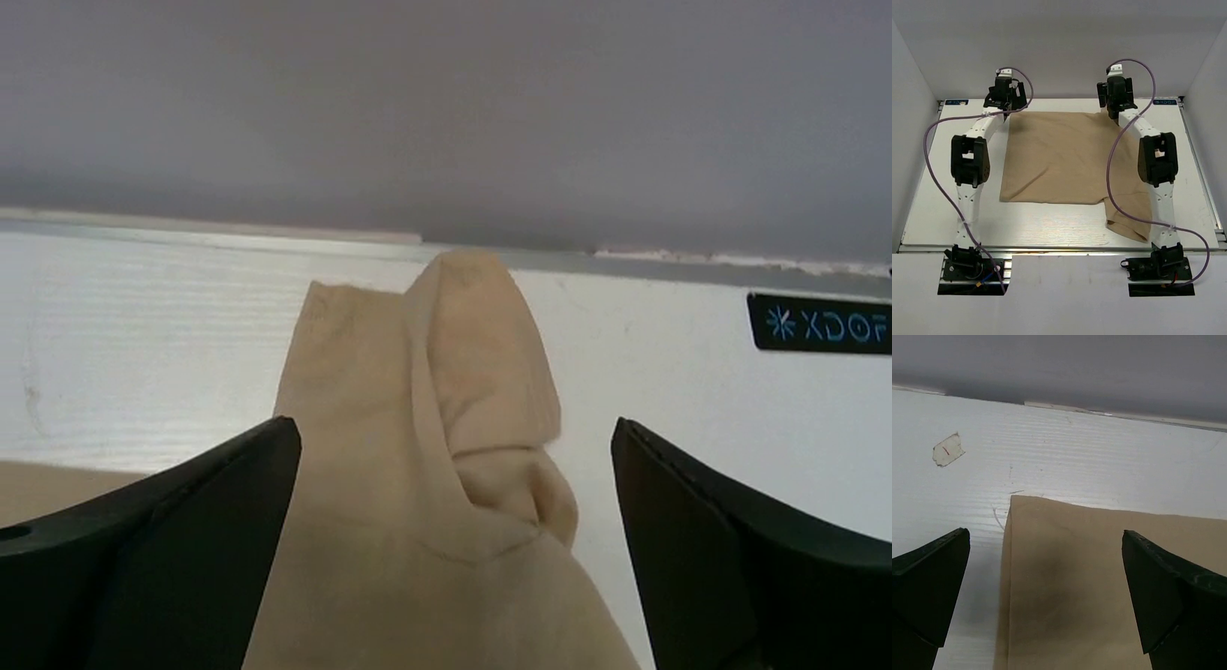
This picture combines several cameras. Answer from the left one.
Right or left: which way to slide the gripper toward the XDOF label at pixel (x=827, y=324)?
Right
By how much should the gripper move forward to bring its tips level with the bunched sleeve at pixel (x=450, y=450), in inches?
2.1 in
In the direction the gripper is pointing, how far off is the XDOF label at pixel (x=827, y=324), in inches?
6.0 in
